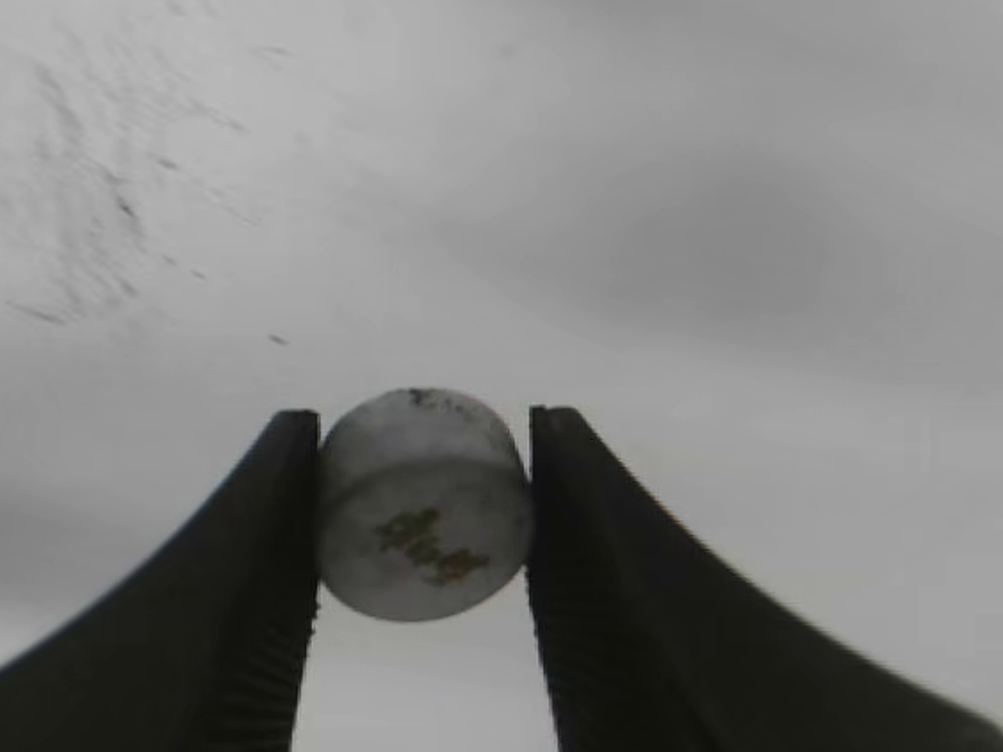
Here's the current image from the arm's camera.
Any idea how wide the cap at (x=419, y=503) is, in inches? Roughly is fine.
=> 1
